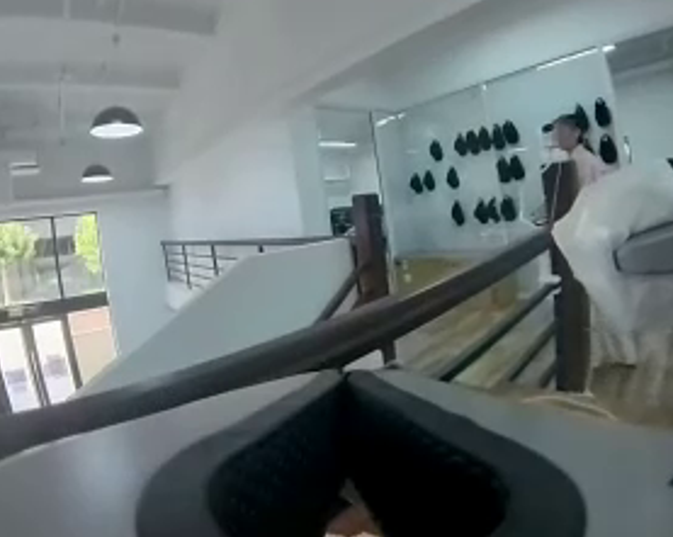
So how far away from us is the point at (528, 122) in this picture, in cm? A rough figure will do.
Approximately 317 centimeters.
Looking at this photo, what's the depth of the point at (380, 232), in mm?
2590 millimeters, roughly.
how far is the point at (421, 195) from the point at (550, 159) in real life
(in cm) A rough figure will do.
I get 158 centimeters.
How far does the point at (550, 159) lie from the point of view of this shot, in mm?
About 3123 millimeters.
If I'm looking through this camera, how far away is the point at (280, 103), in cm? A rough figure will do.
300 centimeters.
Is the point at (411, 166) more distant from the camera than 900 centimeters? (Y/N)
N.
